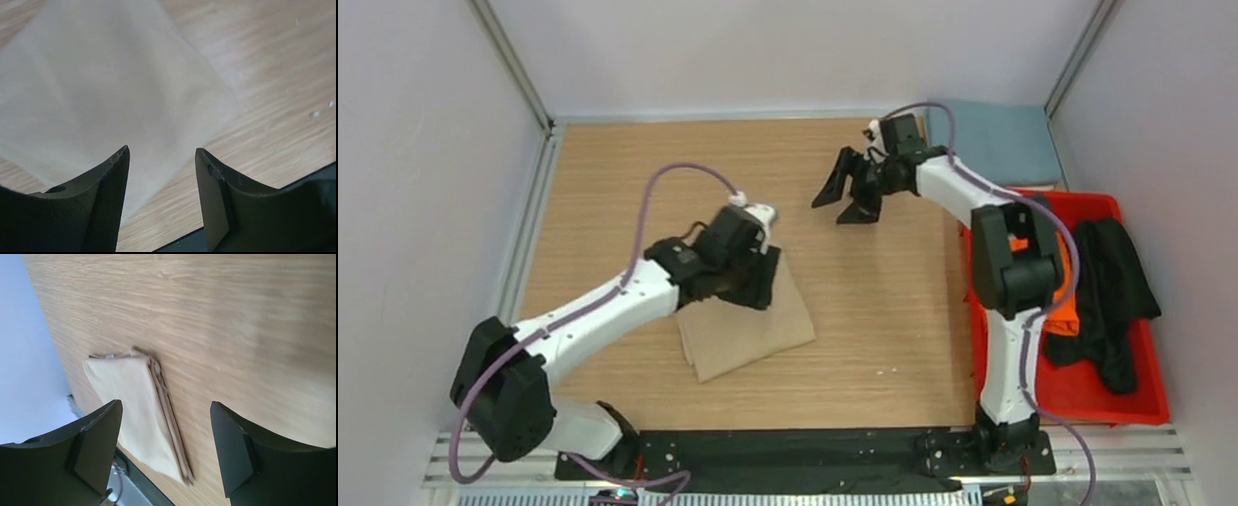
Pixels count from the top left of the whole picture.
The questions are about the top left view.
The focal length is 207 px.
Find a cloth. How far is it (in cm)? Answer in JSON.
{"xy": [105, 100], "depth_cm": 23.5}
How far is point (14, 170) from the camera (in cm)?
24.0
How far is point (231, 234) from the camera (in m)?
0.076
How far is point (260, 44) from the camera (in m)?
0.247
